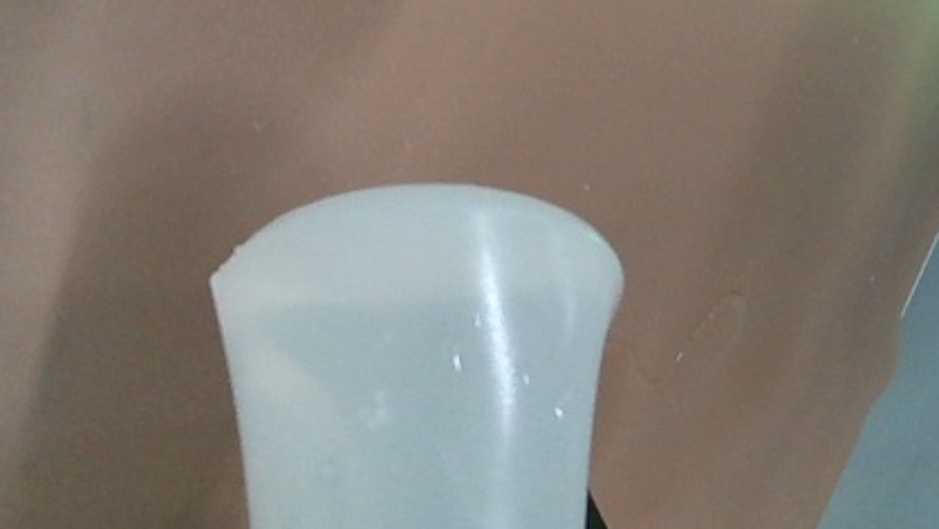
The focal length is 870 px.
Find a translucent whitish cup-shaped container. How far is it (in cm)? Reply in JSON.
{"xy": [415, 330], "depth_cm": 11.9}
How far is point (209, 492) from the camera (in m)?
0.261
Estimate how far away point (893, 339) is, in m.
0.714
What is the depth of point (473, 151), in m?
0.285
